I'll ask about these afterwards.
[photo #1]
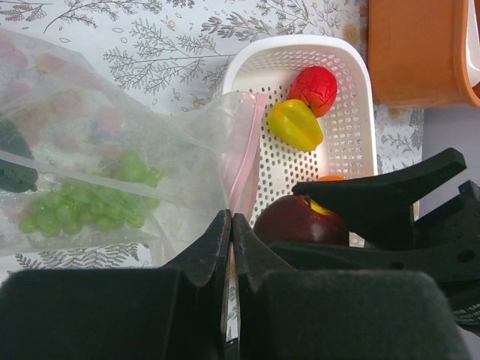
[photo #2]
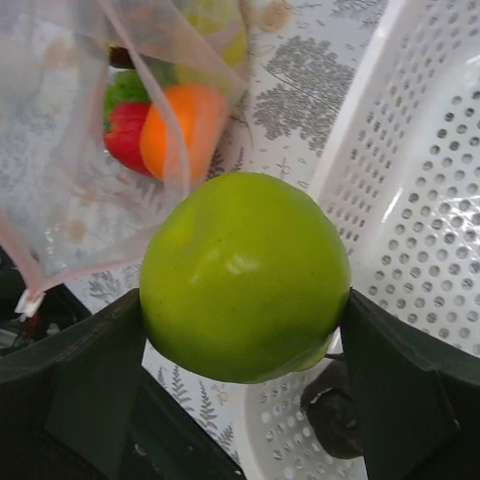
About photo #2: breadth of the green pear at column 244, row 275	6.5 centimetres.
